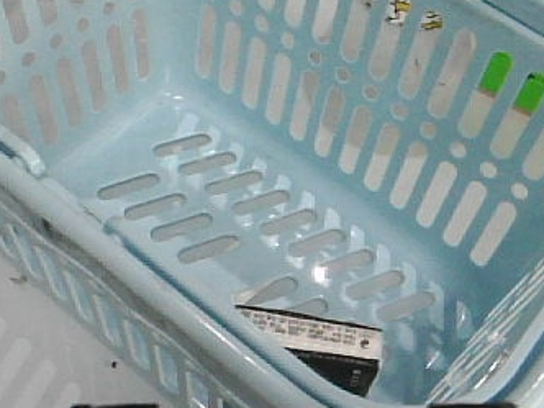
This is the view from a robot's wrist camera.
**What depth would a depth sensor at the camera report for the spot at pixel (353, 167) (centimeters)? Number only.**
48.1

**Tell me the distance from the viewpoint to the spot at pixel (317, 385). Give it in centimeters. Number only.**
23.5

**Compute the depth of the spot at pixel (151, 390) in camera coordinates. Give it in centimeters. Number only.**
42.2

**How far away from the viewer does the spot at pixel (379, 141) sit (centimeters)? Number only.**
45.4

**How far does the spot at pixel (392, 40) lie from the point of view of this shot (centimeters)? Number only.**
40.9

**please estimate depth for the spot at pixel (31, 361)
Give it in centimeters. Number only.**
42.7

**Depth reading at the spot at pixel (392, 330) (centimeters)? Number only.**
45.2

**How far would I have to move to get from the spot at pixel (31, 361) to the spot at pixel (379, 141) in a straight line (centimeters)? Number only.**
22.4

